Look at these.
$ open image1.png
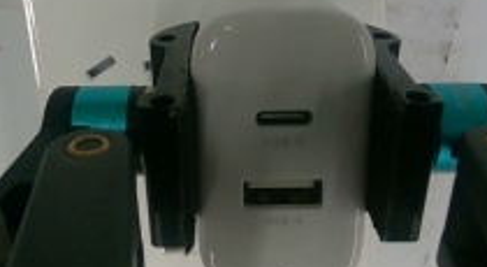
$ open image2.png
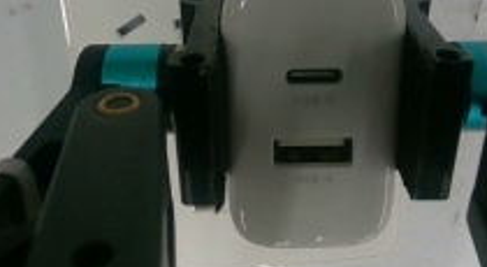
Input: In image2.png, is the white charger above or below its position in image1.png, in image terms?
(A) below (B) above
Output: B
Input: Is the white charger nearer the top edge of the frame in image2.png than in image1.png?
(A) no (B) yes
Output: B
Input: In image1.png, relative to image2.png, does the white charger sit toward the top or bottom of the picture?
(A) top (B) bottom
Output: B
